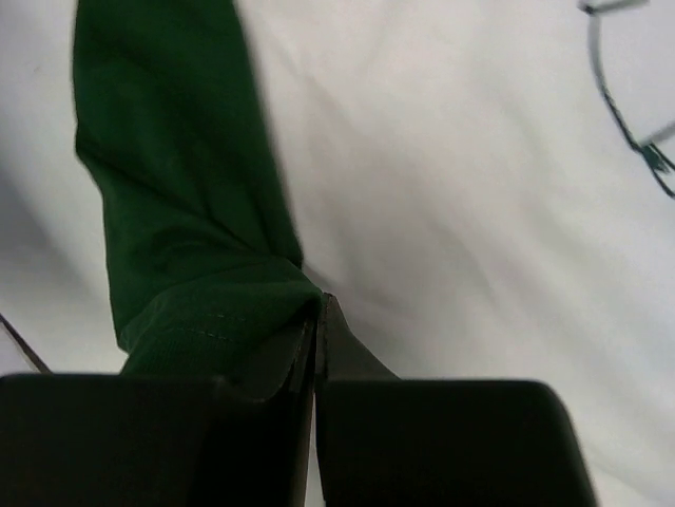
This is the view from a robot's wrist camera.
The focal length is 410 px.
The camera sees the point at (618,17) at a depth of 13.3 cm.
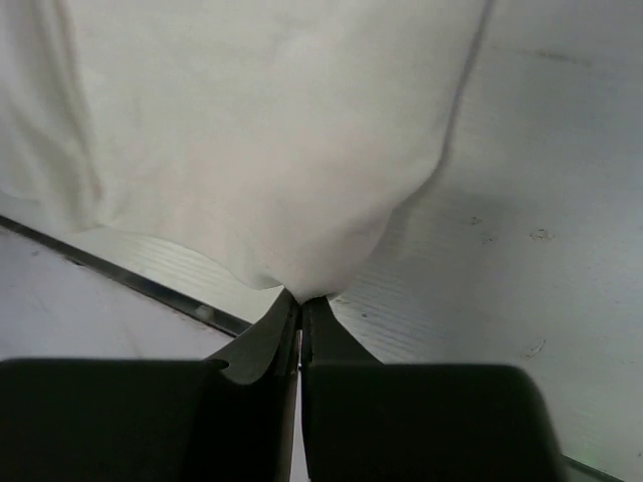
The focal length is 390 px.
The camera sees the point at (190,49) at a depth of 12.9 cm.
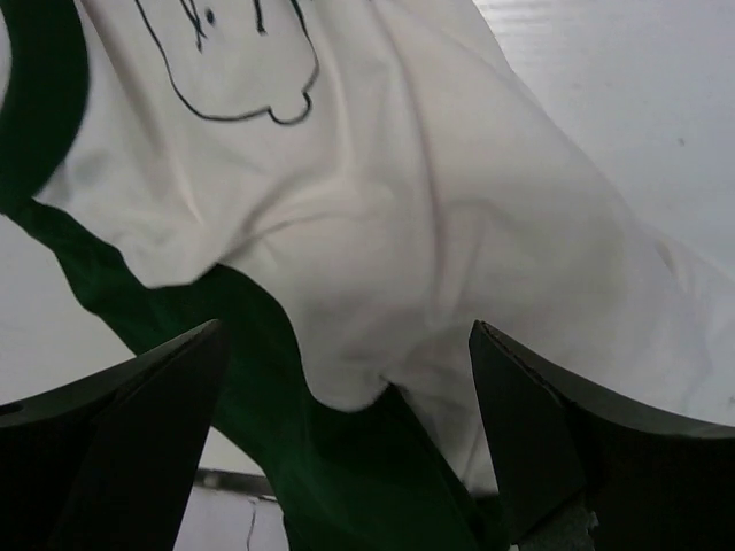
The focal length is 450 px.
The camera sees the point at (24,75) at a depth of 16.8 cm.
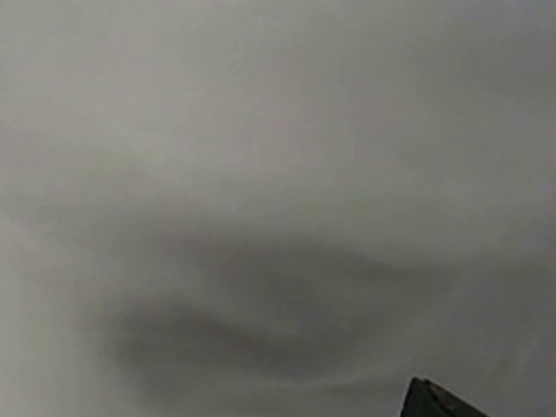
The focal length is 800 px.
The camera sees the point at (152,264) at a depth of 18.5 cm.
